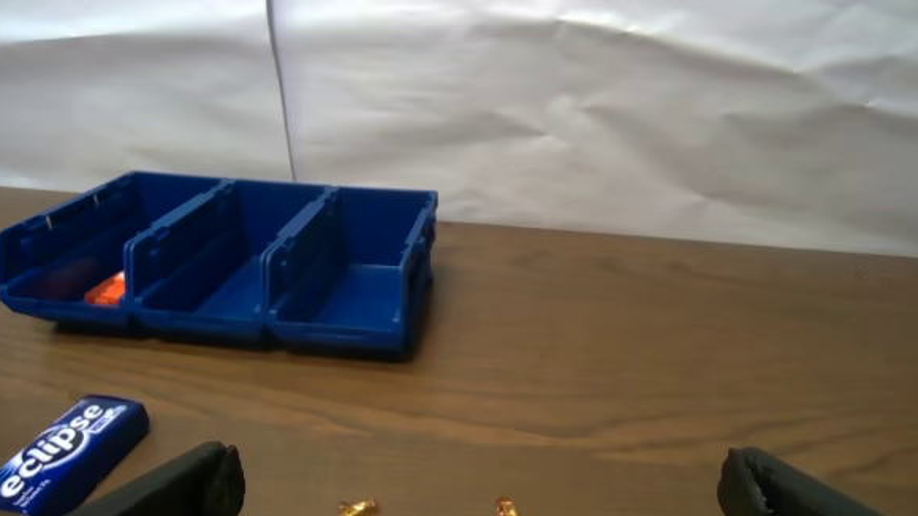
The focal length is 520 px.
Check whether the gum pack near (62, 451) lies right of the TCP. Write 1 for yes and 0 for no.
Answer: 0
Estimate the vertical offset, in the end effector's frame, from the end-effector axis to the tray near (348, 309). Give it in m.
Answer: Down 0.149 m.
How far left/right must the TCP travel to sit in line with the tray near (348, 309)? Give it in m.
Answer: Left 0.122 m.
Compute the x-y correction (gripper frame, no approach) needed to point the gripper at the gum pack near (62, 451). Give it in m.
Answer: Left 0.225 m / down 0.129 m.
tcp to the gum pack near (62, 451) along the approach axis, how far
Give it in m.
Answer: About 0.120 m.
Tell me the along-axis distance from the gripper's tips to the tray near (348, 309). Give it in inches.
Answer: About 11.9 in.
